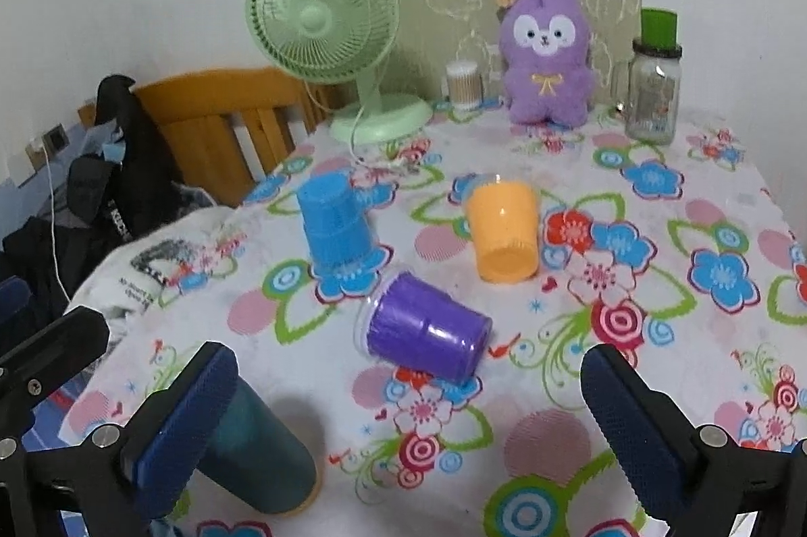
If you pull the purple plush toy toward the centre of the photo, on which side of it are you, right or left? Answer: left
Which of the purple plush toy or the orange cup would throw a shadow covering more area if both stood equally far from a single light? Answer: the purple plush toy
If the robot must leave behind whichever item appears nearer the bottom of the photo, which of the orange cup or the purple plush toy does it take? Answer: the purple plush toy
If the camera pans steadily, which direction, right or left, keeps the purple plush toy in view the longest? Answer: right
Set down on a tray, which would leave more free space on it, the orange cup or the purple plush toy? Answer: the orange cup
